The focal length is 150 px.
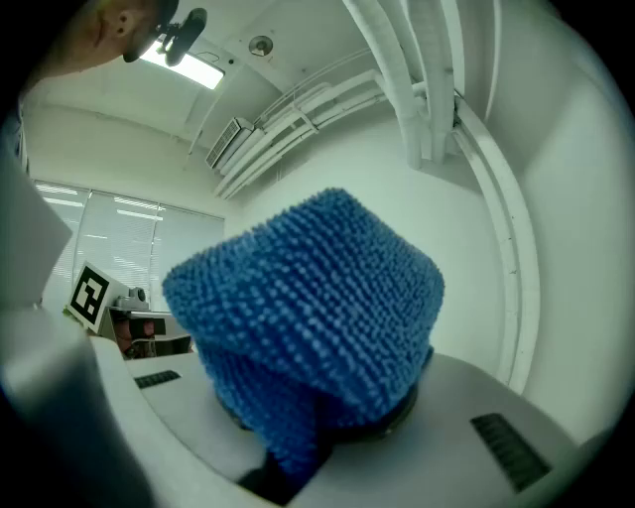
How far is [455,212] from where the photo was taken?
0.831 m

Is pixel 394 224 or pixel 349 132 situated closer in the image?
pixel 394 224

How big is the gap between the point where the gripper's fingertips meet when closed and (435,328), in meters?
1.192

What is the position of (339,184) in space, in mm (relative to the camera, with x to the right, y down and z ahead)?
(214, -686, 1418)

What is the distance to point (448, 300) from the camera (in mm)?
805

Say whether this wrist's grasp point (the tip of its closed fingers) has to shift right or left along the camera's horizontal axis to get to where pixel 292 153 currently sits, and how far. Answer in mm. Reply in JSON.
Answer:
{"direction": "left", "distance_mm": 374}

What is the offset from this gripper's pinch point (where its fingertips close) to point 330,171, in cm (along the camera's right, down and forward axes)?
(14.1, -93.3, 139.6)

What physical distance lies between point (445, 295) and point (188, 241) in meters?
2.953

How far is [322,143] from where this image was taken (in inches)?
63.68

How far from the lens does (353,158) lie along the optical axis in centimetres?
135.9

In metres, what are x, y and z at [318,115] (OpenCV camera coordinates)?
(0.005, -1.369, 1.191)

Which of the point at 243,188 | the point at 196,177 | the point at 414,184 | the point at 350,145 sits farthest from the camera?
the point at 243,188

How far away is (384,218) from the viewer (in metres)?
1.141

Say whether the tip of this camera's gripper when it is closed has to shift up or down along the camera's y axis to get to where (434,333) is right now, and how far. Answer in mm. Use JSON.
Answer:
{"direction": "down", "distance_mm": 519}

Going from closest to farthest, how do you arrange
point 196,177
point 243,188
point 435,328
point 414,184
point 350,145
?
point 435,328
point 414,184
point 350,145
point 196,177
point 243,188

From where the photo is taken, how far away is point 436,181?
0.920m

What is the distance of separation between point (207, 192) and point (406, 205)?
275.3 cm

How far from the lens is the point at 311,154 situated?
1.705 m

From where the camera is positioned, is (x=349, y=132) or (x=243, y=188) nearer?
(x=349, y=132)

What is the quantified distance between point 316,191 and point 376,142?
812mm

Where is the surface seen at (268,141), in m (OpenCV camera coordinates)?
(-0.571, -1.269, 1.436)

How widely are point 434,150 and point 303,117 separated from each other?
1.229 m

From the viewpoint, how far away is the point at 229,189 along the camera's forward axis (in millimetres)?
2088

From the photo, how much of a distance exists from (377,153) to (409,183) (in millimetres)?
451

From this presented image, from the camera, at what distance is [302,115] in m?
1.168

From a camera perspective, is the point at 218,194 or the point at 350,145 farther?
the point at 218,194

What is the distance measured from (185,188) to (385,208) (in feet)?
8.876
